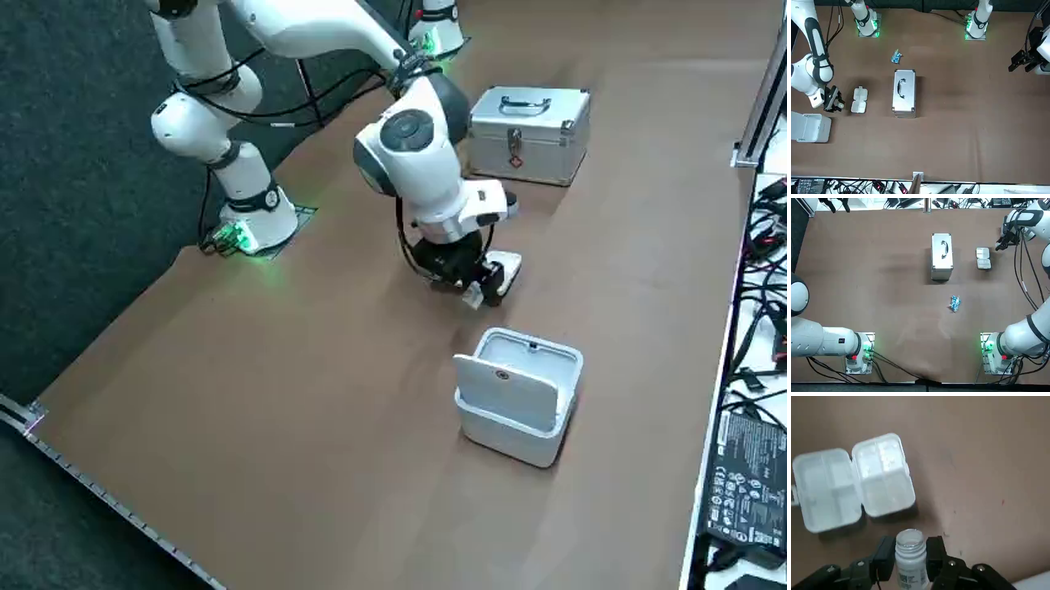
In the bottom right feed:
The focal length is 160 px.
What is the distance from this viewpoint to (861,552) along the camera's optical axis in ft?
0.759

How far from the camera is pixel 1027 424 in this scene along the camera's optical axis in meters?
0.252

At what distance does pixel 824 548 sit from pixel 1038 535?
32.7cm

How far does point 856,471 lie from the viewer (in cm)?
22.5

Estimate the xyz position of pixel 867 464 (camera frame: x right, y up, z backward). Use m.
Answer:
(-0.078, 0.044, -0.226)

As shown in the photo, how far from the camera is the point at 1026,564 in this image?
237 mm

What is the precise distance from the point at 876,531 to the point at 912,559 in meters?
0.129

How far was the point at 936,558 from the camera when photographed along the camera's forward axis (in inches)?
4.40

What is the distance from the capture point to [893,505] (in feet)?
0.714

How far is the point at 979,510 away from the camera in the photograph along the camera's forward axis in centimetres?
24.1

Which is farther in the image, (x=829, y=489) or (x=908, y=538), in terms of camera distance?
(x=829, y=489)

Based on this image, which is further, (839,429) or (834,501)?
(839,429)

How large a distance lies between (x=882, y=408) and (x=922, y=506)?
16.9cm

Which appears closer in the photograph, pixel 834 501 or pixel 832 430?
pixel 834 501

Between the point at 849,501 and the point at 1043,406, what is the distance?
0.341 metres

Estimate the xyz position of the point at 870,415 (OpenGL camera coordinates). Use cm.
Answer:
(-8.2, 12.5, -24.6)

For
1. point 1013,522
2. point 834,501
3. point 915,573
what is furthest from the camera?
point 1013,522

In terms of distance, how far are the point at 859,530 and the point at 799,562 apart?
0.318 ft

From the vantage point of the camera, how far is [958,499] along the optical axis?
0.241 meters

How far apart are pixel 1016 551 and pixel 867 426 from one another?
0.302m

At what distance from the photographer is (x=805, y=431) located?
0.241 meters

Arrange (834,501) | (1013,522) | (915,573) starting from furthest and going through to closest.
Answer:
(1013,522) → (834,501) → (915,573)

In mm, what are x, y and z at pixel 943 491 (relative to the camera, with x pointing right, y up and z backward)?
(34, 5, -241)
